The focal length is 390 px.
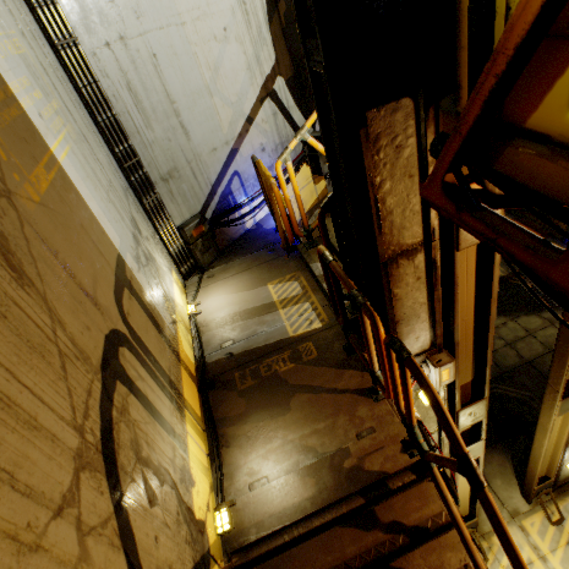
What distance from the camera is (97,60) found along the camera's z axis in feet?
16.9

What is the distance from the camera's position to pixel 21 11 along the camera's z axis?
4244mm

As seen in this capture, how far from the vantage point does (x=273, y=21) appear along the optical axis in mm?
7025

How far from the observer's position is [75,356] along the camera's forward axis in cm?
240

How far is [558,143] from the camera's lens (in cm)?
149

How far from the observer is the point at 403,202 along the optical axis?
9.86 feet

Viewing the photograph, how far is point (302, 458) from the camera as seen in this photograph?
3675mm

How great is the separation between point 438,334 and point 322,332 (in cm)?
149

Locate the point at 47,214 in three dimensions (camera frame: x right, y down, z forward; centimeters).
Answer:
(-160, -47, 284)

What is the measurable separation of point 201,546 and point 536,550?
7.62 metres

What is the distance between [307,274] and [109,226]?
111 inches

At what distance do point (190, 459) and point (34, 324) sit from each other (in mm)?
1960

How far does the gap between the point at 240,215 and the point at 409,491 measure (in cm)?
538

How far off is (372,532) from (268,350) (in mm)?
2322

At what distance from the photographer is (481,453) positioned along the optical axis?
563 centimetres

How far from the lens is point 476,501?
668cm

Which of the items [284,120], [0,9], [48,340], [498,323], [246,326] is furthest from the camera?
[498,323]

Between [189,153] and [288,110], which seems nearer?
[189,153]

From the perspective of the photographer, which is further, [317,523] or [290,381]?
[290,381]

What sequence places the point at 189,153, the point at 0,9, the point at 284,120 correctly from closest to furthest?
the point at 0,9 < the point at 189,153 < the point at 284,120

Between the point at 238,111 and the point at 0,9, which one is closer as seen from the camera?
the point at 0,9

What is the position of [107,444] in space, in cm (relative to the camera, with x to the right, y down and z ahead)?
(-100, 92, 232)

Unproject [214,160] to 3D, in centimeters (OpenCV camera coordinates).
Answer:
(-113, -206, 674)
